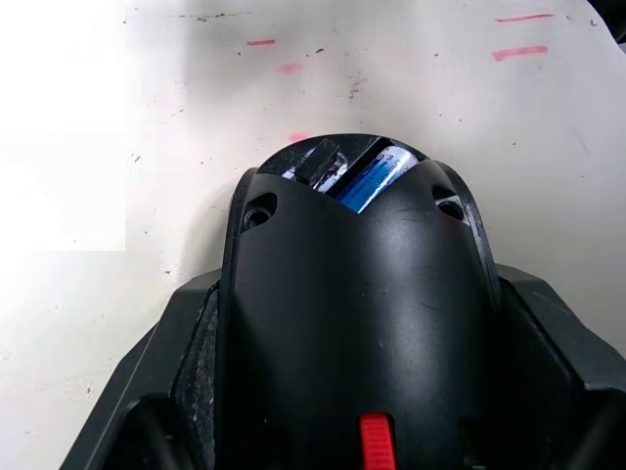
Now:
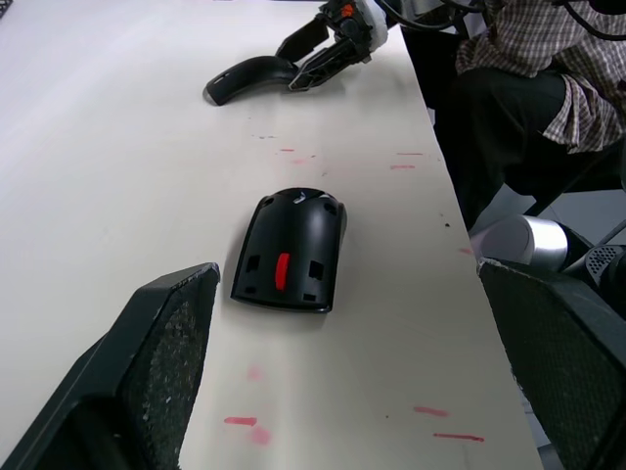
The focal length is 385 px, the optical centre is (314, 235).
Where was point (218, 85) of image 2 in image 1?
out of view
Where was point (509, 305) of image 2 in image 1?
on the gripper
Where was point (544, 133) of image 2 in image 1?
out of view
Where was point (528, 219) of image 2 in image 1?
out of view
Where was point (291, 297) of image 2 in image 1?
out of view
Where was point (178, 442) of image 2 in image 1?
on the gripper
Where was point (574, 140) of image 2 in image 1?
out of view
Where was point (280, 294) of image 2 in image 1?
out of view
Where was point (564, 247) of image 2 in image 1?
out of view
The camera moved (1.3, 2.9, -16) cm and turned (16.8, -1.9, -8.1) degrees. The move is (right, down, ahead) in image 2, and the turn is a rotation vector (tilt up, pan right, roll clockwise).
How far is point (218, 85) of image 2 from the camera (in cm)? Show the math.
Same point in image 1: out of view, so can't triangulate
Depth by eye ≈ 39.3 cm
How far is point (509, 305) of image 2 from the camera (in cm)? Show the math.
Same point in image 1: it moves with the camera, so can't triangulate
Depth by eye ≈ 8.9 cm
